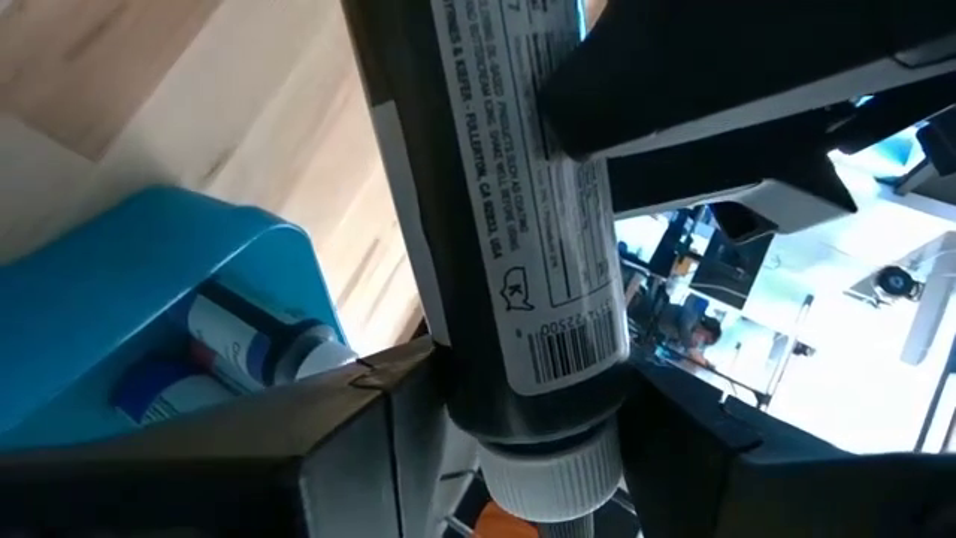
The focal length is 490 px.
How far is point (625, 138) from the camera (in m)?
0.063
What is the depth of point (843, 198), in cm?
11.6
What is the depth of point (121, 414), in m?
0.210
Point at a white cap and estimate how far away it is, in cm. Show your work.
Pixel: (556, 486)
Endpoints: (489, 489), (621, 464)
Size in the image = sqrt((621 - 489)^2 + (489 - 464)^2) = 134 px
Actual size: about 2.5 cm
Depth = focal length * actual size / size in the image = 490 * 2.5 / 134 = 9.1 cm
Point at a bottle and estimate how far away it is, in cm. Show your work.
Pixel: (165, 389)
Endpoints: (112, 403), (206, 374)
Size in the image = sqrt((206 - 112)^2 + (403 - 374)^2) = 98 px
Actual size: about 4.1 cm
Depth = focal length * actual size / size in the image = 490 * 4.1 / 98 = 20.5 cm
